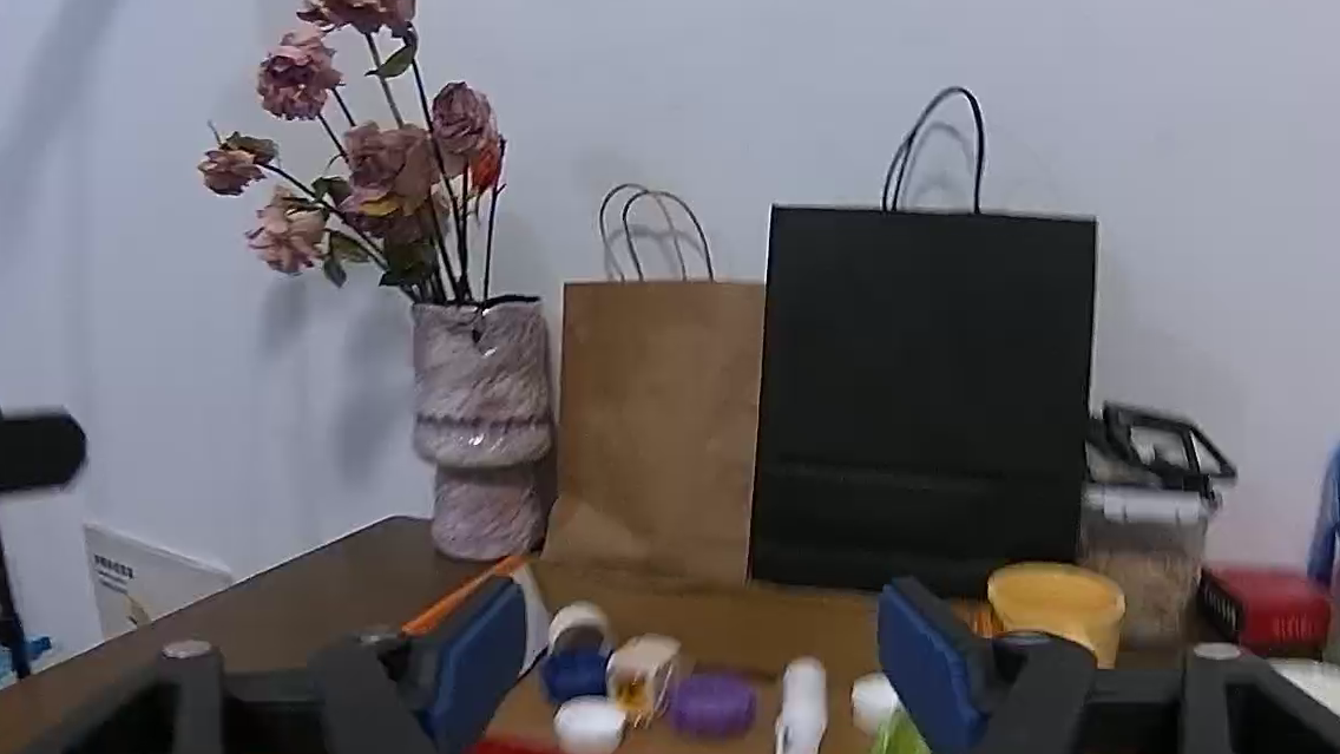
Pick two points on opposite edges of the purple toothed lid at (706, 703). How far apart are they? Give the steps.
True size ≈ 5.4 cm
Edge pixels: (669, 701), (755, 707)
Apparent size = √((755 − 669)² + (707 − 701)²) = 86 px
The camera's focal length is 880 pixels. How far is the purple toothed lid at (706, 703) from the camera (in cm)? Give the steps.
Distance from the camera = focal length × true size / apparent size = 880 × 5.4 / 86 = 55.3 cm
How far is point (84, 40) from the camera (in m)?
1.11
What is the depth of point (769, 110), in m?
0.77
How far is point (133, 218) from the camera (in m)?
1.09
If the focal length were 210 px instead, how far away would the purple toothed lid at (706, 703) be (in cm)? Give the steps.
Distance from the camera = focal length × true size / apparent size = 210 × 5.4 / 86 = 13.2 cm
